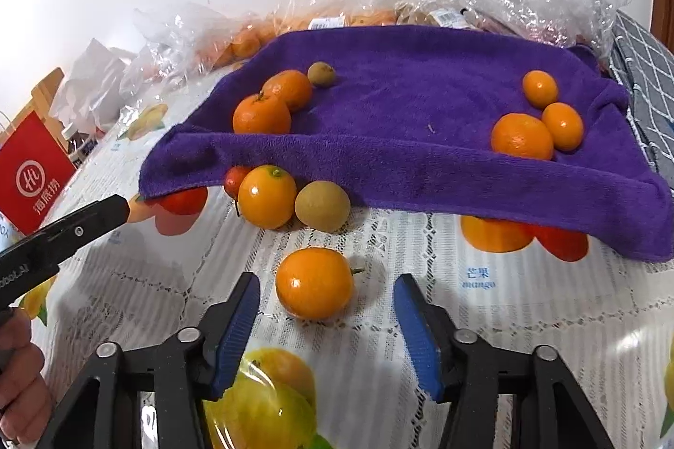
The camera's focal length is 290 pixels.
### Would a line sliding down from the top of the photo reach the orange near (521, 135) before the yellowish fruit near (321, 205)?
yes

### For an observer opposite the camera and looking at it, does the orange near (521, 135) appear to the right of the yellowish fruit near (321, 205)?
no

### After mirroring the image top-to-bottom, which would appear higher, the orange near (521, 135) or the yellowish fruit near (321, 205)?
the yellowish fruit

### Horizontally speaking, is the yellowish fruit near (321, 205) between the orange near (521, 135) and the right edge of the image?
no

